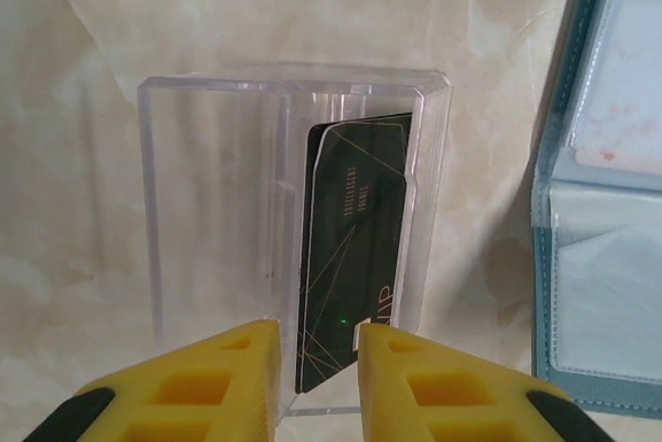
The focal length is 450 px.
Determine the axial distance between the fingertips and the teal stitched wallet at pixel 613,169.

Approximately 7.1 cm.

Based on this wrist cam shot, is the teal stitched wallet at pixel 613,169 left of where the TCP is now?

No

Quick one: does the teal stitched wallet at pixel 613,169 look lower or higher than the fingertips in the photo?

Higher.

